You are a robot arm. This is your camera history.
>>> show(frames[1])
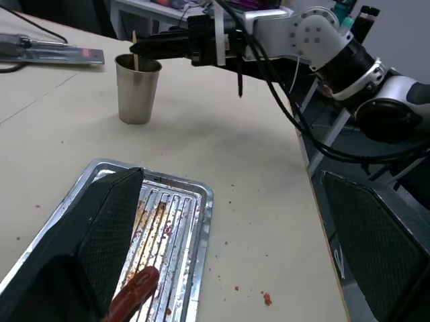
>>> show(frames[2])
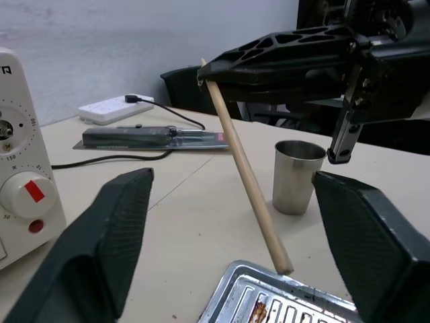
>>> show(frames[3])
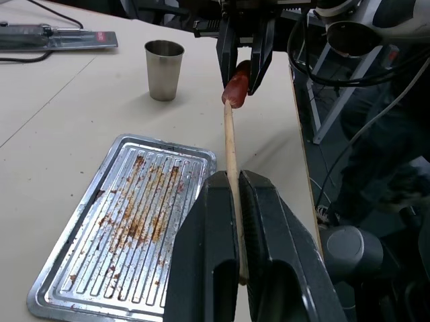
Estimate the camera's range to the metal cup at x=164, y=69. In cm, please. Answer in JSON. {"value_cm": 41.2}
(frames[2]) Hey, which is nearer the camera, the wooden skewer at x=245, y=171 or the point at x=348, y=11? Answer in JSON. {"value": "wooden skewer at x=245, y=171"}
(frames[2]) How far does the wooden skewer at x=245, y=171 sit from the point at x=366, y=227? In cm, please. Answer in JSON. {"value_cm": 5.1}
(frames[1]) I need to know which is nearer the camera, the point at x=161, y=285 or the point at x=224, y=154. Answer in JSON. {"value": "point at x=161, y=285"}
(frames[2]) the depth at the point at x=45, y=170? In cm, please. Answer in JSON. {"value_cm": 22.3}
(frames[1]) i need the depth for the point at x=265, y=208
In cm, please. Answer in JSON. {"value_cm": 32.7}
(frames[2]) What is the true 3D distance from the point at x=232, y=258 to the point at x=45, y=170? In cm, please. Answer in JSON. {"value_cm": 19.8}
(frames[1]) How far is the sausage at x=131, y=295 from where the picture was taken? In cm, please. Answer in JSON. {"value_cm": 19.6}
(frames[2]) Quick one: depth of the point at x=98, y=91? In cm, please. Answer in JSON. {"value_cm": 71.4}
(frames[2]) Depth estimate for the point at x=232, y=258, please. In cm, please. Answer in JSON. {"value_cm": 27.8}
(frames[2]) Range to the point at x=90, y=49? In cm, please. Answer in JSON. {"value_cm": 66.8}
